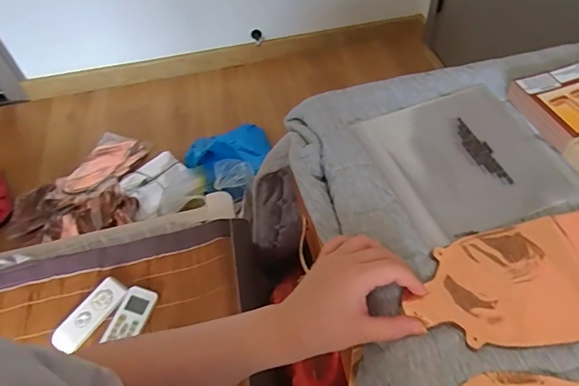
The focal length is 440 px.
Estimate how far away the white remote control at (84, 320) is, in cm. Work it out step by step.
Edges: (120, 282), (57, 349)
Actual span across the line of sight ≈ 15.7 cm
Span in the image = sqrt((120 - 57)^2 + (349 - 282)^2) = 92 px
Distance from the camera = focal length * actual span / span in the image = 440 * 15.7 / 92 = 75.1 cm
